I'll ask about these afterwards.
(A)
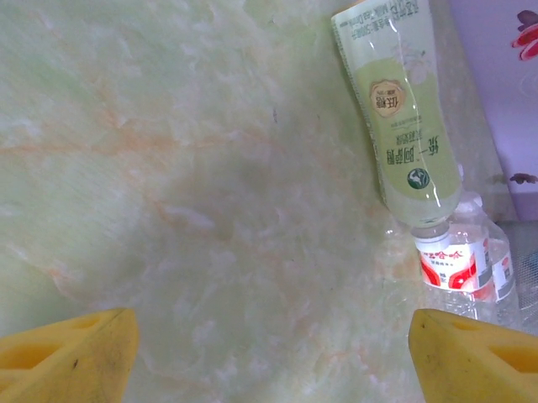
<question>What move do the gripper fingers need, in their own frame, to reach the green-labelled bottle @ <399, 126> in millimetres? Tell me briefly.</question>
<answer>The green-labelled bottle @ <399, 126> is 91 mm to the right, 3 mm up and 168 mm forward.</answer>
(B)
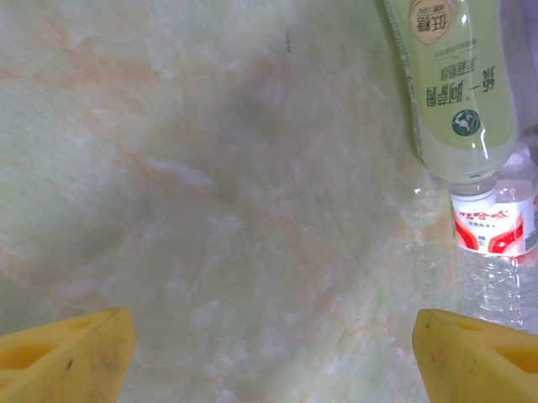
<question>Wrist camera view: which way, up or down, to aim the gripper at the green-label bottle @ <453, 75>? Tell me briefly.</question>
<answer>That's a move up.</answer>
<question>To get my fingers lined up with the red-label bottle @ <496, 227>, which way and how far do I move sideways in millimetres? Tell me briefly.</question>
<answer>183 mm to the right, approximately.</answer>
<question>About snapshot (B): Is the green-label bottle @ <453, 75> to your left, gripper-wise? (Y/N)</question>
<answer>N</answer>
